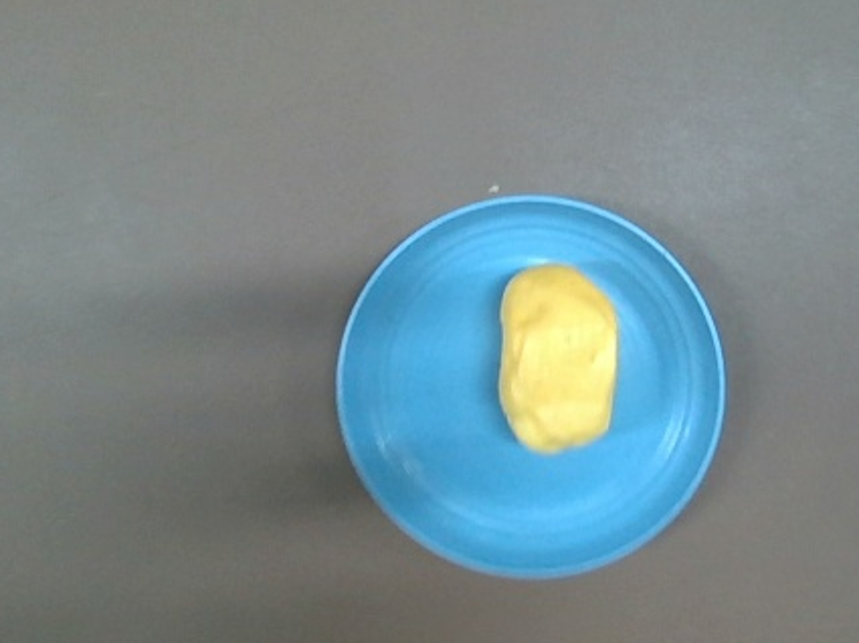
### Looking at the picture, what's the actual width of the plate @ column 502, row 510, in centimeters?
about 19.9 cm

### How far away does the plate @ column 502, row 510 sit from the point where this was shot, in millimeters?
about 426 mm

